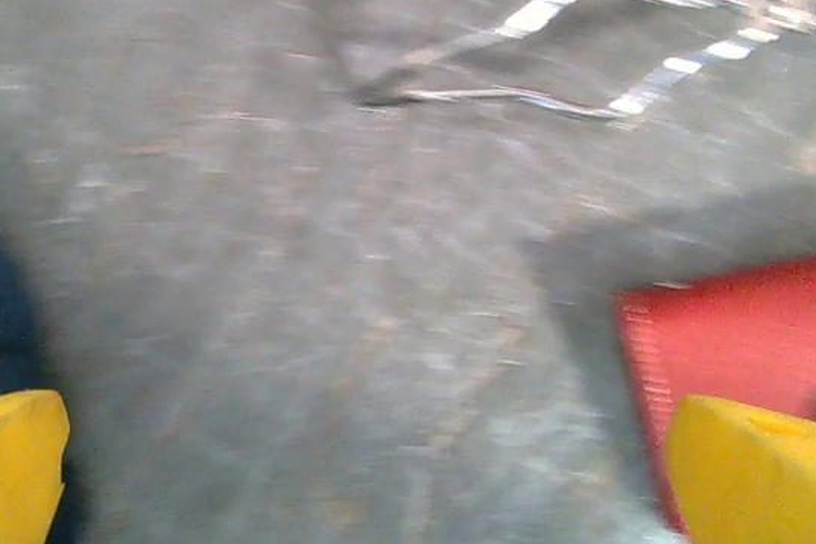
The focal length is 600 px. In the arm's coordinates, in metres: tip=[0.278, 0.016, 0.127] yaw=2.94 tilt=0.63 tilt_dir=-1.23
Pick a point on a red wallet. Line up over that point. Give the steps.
Red wallet: pixel (759, 335)
Spot straight below the gripper: (484, 329)
Error right in the image ≈ 0.077 m
Error up in the image ≈ 0.003 m
Image right, in the arm's axes = (cos(yaw), sin(yaw)) = (cos(2.94), sin(2.94)) = (-0.980, 0.200)
Image up, in the arm's axes = (-sin(yaw), cos(yaw)) = (-0.200, -0.980)
Move = error right × image right + error up × image up = 0.077 × (-0.980, 0.200) + 0.003 × (-0.200, -0.980) = (-0.076, 0.012) m
Goal = tip + move = (0.278, 0.016) + (-0.076, 0.012) = (0.202, 0.028) m
Distance to move = √((-0.076)² + 0.012²) = 0.077 m
Lined up before the move (within 0.02 m)? 0.077 ≥ 0.02, so no
